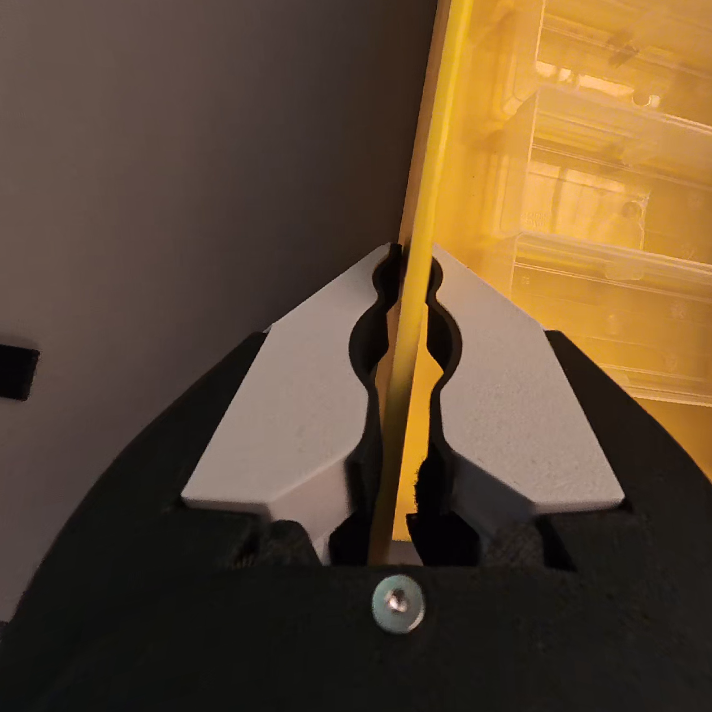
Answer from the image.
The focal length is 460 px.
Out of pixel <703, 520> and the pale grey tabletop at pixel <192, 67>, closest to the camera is pixel <703, 520>.
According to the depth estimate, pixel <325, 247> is 7.5 in from the camera.
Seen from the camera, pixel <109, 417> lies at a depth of 7.7 in.
